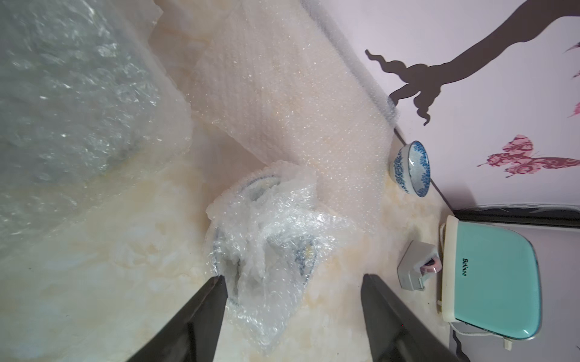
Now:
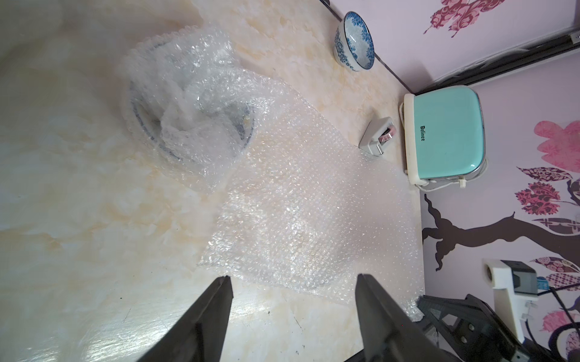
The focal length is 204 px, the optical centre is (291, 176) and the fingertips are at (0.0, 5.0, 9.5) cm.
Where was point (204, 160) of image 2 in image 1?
[266, 327]
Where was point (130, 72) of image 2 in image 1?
[221, 219]
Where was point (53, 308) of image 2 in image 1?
out of view
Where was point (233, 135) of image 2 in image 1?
[294, 271]
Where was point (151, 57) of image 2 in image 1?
[244, 201]
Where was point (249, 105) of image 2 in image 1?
[314, 239]
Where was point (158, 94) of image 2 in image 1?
[241, 244]
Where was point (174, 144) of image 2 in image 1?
[247, 311]
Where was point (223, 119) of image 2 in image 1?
[287, 249]
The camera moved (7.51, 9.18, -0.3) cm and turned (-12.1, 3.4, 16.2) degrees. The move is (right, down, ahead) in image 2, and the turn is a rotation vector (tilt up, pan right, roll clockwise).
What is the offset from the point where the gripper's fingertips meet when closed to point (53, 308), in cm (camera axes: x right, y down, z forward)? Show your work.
Same point in image 1: out of view, so can't triangulate
Depth by eye ≈ 16.9 cm
Right of the camera ≈ -19.9 cm
Down from the camera ≈ 10.3 cm
Offset = (right, down, depth) - fingertips = (-19.9, 10.3, 16.9) - (0.0, 5.0, 9.5) = (-19.9, 5.3, 7.4) cm
Between the fingers? no
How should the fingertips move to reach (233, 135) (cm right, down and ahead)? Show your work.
Same point in image 1: (294, 271)
Lens distortion: small, but non-square pixels can throw off triangulation
Depth by eye ≈ 22.2 cm
Right of the camera ≈ -6.3 cm
Down from the camera ≈ -4.2 cm
Offset = (right, down, depth) - fingertips = (-6.3, -4.2, 22.2) - (0.0, 5.0, 9.5) = (-6.3, -9.2, 12.7) cm
Between the fingers? no
